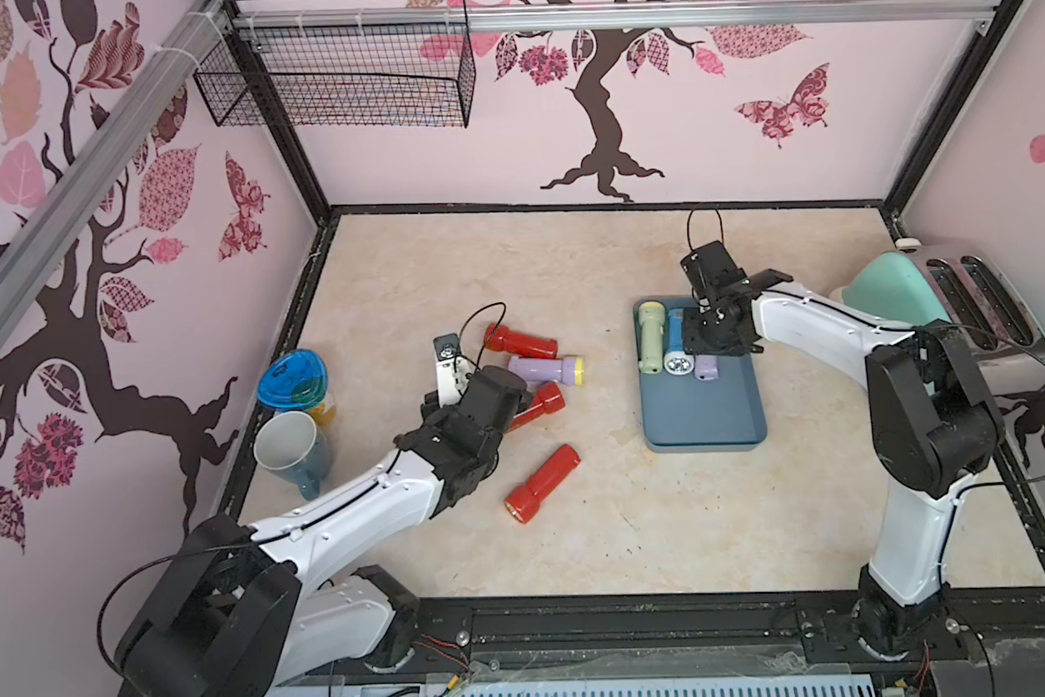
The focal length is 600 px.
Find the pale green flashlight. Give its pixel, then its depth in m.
(648, 315), 1.020 m
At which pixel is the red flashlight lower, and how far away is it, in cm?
(521, 506), 82.2 cm
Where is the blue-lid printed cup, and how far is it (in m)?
(296, 380), 0.879 m
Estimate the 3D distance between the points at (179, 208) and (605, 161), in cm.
72.3
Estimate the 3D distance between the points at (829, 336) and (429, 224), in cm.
84.7
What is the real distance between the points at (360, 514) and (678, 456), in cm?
52.2
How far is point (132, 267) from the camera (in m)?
0.759
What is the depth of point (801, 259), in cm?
116.8
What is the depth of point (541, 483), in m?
0.846
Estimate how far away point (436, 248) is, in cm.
117.7
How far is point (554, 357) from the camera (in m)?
1.000
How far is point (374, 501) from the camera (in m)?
0.532
